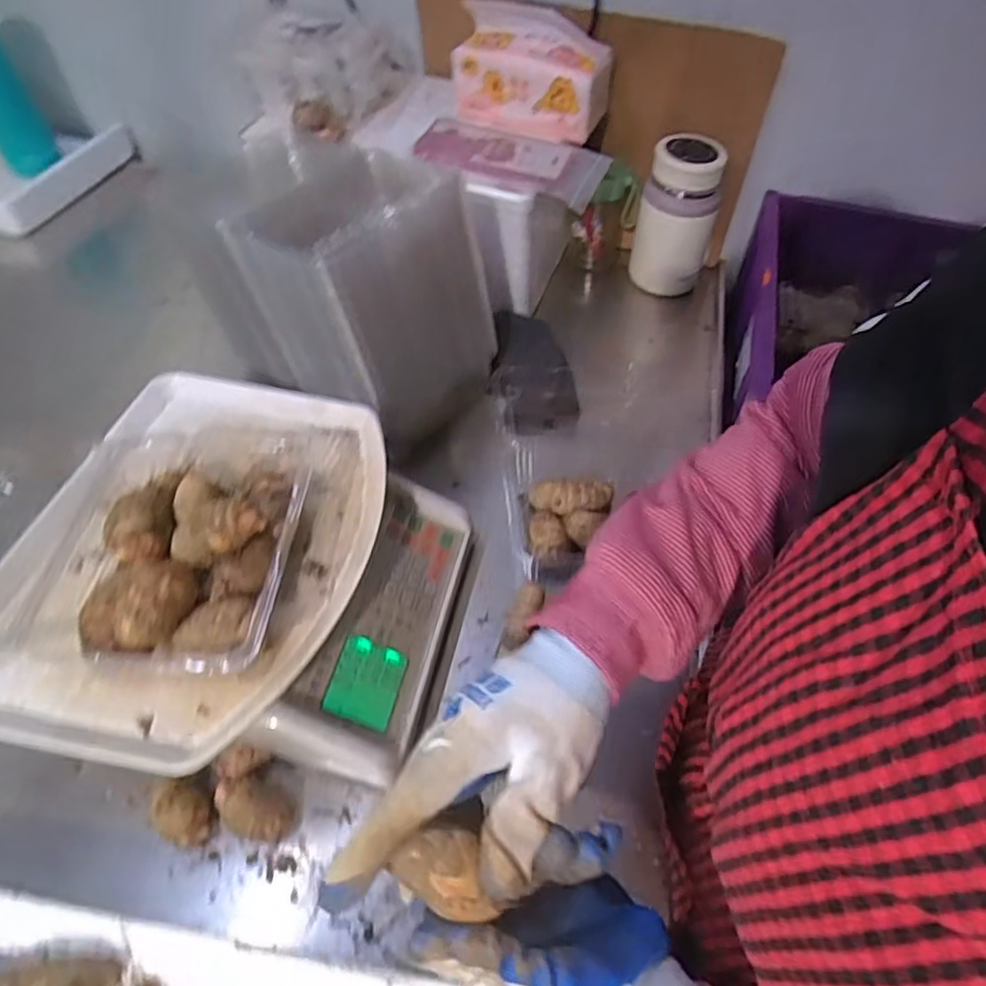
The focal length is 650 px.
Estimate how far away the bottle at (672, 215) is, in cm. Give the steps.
Edges: (702, 135), (655, 297)
Physical size ≈ 21.6 cm
Size in pixels = √((702 − 655)² + (297 − 135)²) = 169 px
Depth = focal length × physical size ÷ size in pixels = 650 × 21.6 ÷ 169 = 83.1 cm
